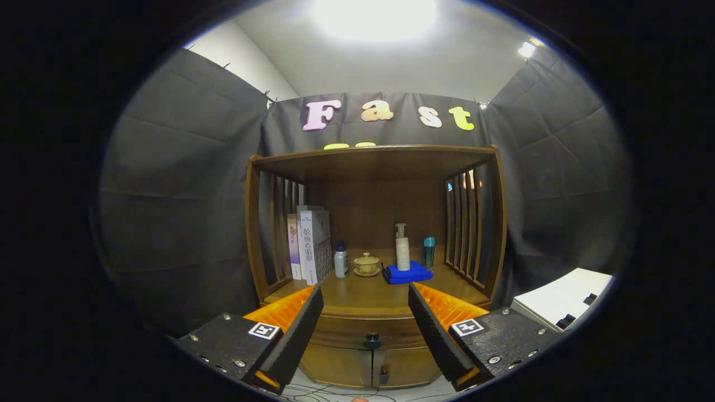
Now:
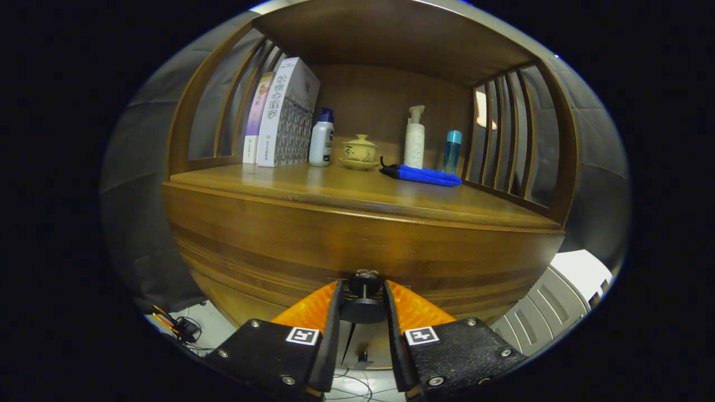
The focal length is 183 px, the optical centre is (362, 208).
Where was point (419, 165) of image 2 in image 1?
[407, 266]
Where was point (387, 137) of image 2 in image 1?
[384, 242]
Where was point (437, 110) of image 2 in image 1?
[418, 214]
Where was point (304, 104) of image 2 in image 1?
[324, 238]
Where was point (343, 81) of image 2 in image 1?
[344, 203]
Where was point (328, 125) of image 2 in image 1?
[343, 253]
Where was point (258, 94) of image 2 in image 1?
[290, 233]
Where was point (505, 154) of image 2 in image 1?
[465, 248]
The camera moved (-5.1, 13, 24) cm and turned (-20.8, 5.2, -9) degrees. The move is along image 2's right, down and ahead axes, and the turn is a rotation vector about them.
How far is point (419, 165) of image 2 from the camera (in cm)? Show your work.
Same point in image 1: (407, 266)
Lens distortion: too large to triangulate
Depth by eye ~ 38.4 cm
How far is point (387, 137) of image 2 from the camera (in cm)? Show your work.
Same point in image 1: (384, 242)
Lens distortion: too large to triangulate
Depth by eye ~ 44.8 cm
